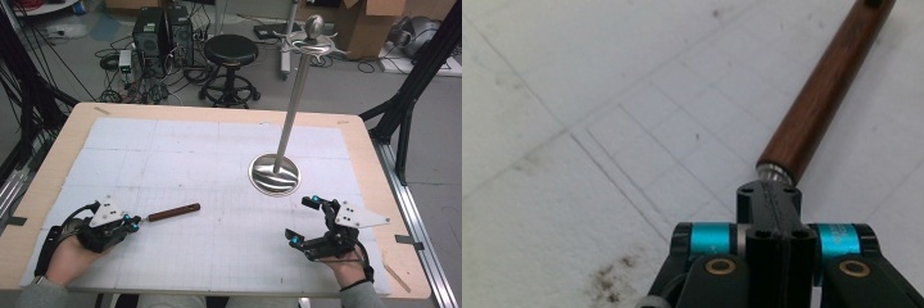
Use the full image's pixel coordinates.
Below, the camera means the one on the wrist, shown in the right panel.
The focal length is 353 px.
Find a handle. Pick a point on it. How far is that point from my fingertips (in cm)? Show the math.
Where the fingertips would meet: at (761, 217), depth ≈ 11.4 cm
Handle: at (822, 92), depth ≈ 14.5 cm
Forward = object depth - fingertip depth = 14.5 - 11.4 = 3.1 cm
Right of the fingertips ≈ 2.8 cm
Down from the fingertips ≈ -4.9 cm
Total distance = sqrt(forward^2 + right^2 + down^2) = sqrt(3.1^2 + 2.8^2 + (-4.9)^2) = 6.4 cm
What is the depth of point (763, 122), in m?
0.155
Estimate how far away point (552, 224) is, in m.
0.139
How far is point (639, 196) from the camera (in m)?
0.142
